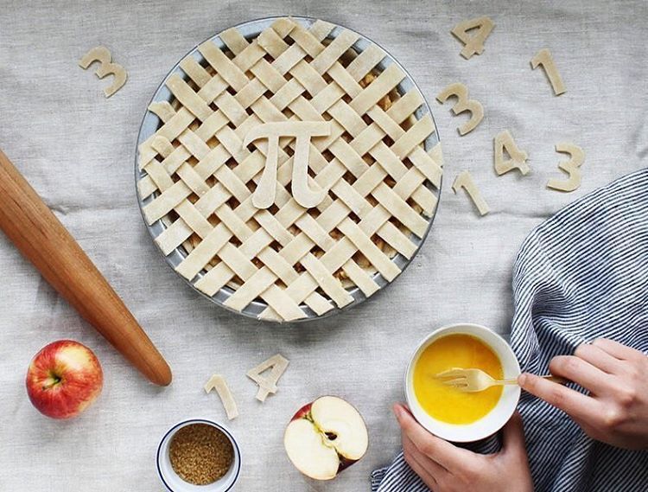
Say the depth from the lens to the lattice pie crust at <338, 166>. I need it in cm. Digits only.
108.9
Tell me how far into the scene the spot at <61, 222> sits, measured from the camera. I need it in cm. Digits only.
114.4
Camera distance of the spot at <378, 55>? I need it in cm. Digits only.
109.6
